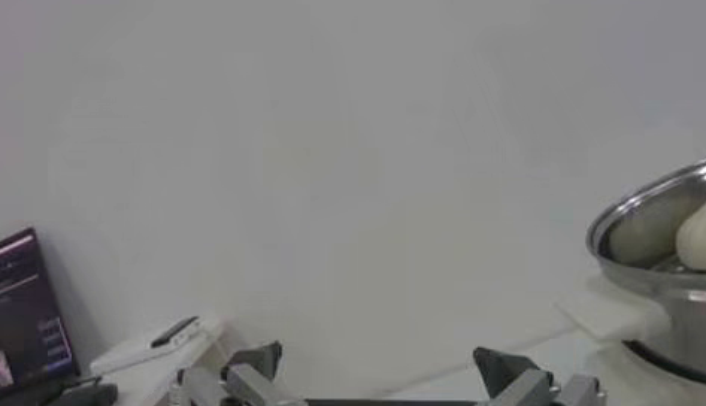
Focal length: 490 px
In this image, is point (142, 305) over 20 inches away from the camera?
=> Yep.
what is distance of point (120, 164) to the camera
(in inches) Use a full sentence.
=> The distance between the camera and point (120, 164) comes out to 30.7 inches.
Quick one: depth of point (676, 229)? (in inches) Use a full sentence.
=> Point (676, 229) is at a depth of 18.1 inches.
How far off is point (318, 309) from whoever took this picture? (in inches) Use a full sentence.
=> The camera is separated from point (318, 309) by 29.5 inches.
